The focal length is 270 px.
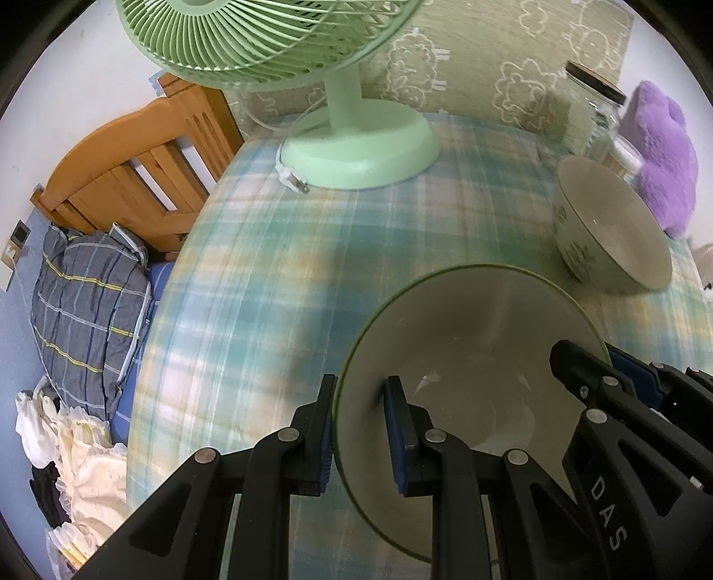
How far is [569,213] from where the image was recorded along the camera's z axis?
4.98 inches

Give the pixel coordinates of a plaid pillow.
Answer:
(84, 304)

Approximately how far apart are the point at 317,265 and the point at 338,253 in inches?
0.72

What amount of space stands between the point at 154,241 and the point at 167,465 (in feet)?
2.38

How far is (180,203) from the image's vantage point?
0.48 metres

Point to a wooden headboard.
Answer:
(133, 147)

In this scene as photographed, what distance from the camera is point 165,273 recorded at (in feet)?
1.95

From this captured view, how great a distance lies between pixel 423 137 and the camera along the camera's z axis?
0.758 feet

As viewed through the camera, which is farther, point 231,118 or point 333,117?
point 231,118

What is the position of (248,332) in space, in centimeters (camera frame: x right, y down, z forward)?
(-7.9, 1.5, 18.5)

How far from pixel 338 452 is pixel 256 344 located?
0.388 ft

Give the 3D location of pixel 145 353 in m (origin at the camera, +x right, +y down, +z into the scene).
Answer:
(-0.188, 0.037, 0.185)

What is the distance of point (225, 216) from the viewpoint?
233mm

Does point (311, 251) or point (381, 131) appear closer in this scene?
point (311, 251)

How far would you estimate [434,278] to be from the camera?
113 millimetres

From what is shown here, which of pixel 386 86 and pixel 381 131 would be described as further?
pixel 386 86

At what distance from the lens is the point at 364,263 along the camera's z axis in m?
0.20

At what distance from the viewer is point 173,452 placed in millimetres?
152

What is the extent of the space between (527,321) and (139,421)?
288 millimetres
